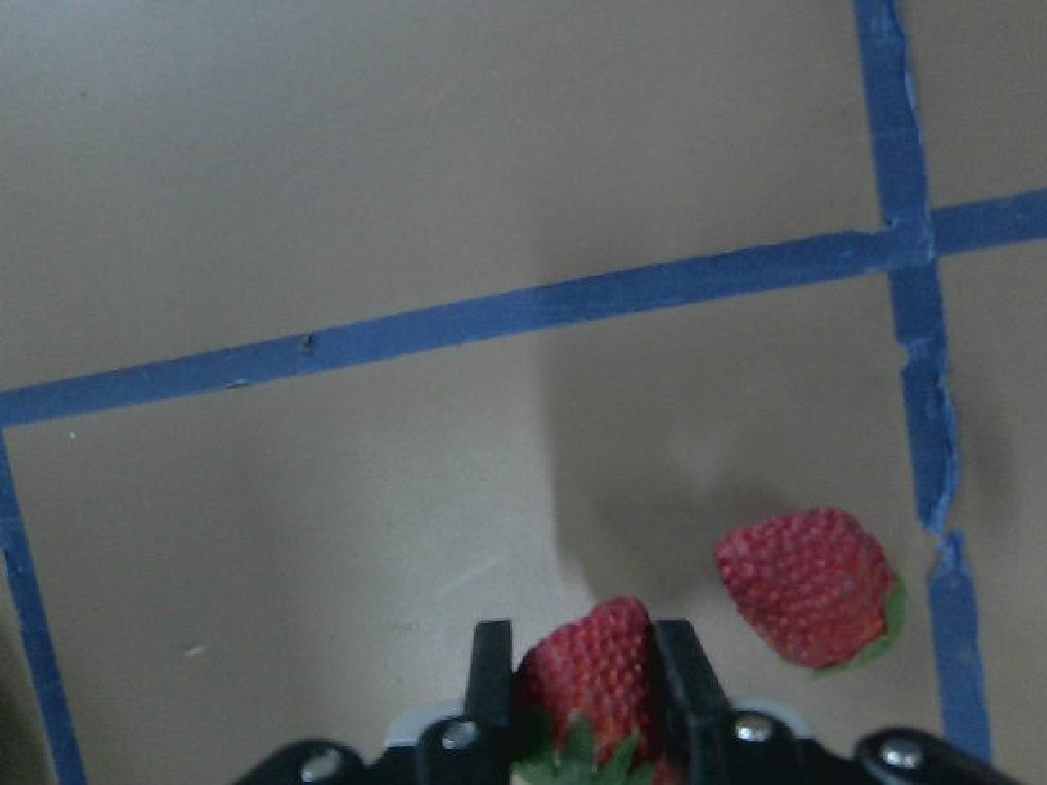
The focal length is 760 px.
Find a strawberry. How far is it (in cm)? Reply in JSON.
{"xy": [808, 579], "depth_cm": 14.4}
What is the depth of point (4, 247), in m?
0.201
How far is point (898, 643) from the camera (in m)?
0.170
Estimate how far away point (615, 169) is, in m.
0.168
